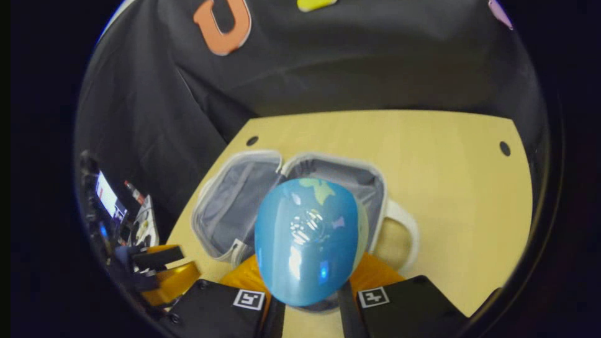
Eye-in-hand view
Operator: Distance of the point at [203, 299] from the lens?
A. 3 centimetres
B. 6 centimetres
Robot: B.
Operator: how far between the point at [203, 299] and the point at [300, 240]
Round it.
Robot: 5 centimetres
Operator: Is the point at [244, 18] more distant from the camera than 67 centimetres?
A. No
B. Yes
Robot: A.
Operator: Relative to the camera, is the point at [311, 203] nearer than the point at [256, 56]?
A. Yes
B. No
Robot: A.
